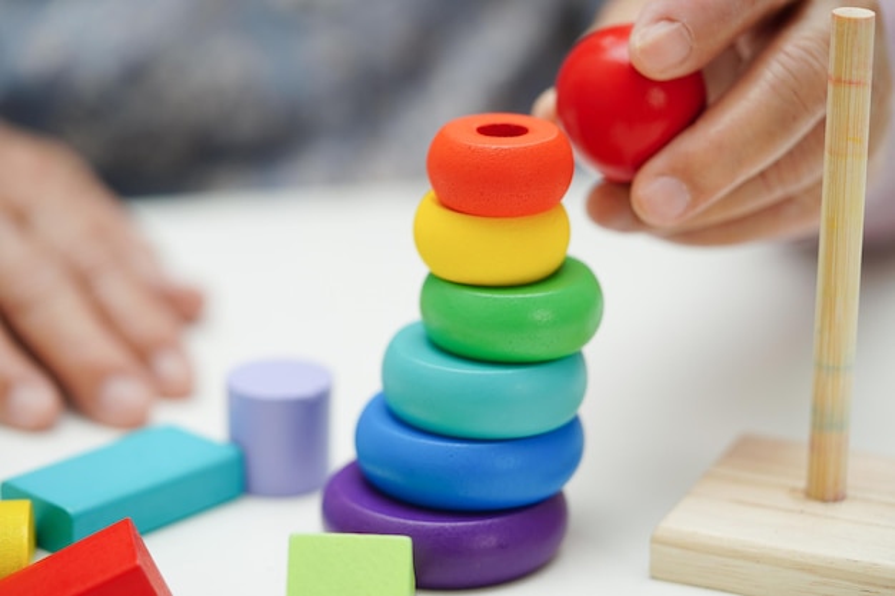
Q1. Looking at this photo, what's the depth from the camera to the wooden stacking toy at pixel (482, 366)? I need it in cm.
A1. It's about 55.4 cm away.

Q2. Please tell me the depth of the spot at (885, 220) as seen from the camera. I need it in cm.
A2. Around 75.0 cm.

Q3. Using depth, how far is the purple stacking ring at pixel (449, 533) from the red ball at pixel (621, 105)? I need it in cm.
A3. roughly 13.3 cm

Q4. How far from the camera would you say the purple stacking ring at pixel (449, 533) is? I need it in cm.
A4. Roughly 55.3 cm from the viewpoint.

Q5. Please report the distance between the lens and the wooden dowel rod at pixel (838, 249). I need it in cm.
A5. 56.1 cm, roughly.

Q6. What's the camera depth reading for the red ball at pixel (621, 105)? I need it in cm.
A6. Approximately 57.6 cm.

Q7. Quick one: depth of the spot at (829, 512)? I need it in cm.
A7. 57.2 cm, roughly.

